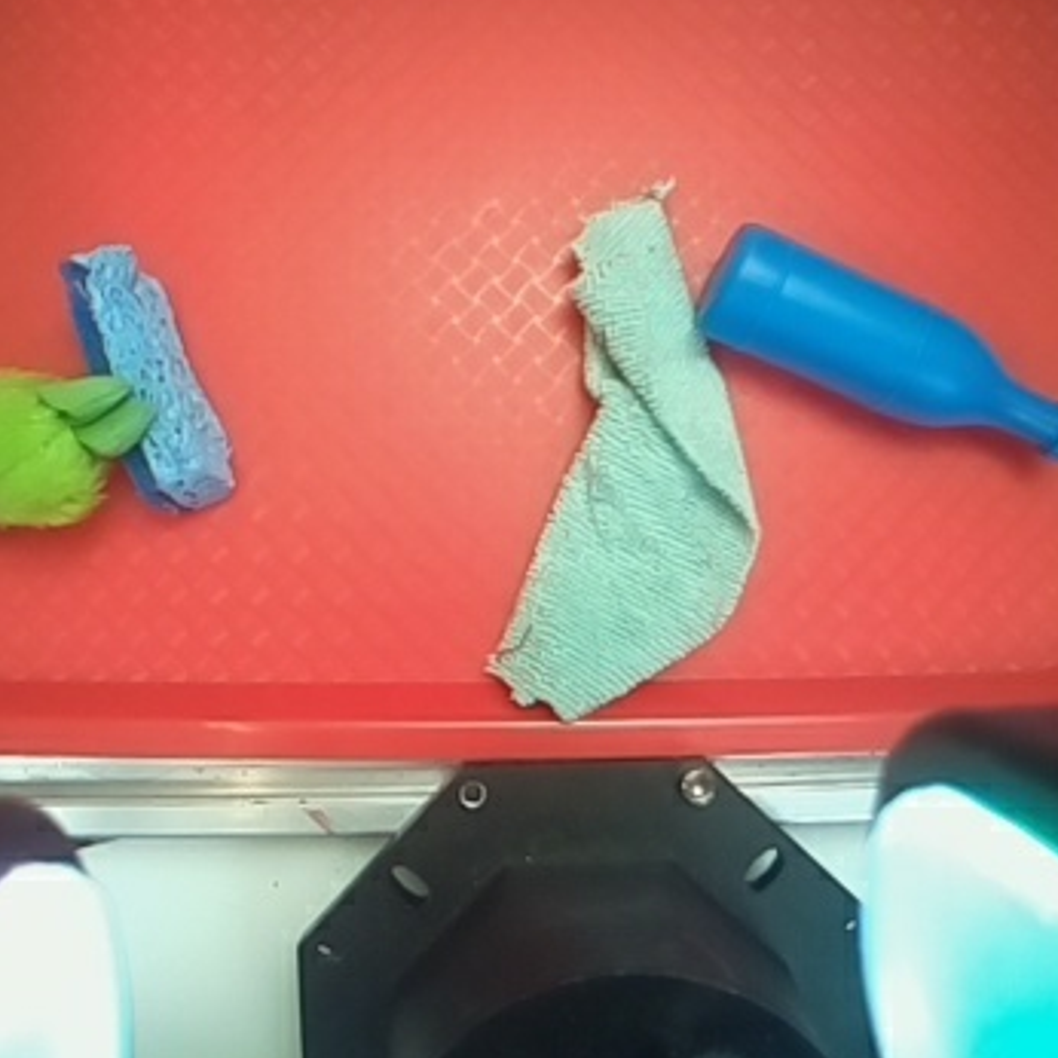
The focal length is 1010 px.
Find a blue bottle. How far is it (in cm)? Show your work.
Pixel: (888, 347)
Edge pixels: (876, 414), (922, 304)
Apparent size = √((922 - 876)² + (414 - 304)²) = 119 px
Physical size ≈ 3.2 cm
Distance = focal length × physical size / apparent size = 1010 × 3.2 / 119 = 27.2 cm
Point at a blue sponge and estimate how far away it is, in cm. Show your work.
Pixel: (148, 377)
Edge pixels: (100, 249), (200, 509)
Apparent size = √((200 - 100)² + (509 - 249)²) = 279 px
Physical size ≈ 7.2 cm
Distance = focal length × physical size / apparent size = 1010 × 7.2 / 279 = 26.1 cm
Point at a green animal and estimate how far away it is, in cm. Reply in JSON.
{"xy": [16, 457], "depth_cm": 24.6}
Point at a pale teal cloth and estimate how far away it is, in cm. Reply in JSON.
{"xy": [643, 475], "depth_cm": 27.7}
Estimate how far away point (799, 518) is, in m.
0.287
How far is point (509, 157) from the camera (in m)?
0.294
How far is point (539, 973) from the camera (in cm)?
20.6
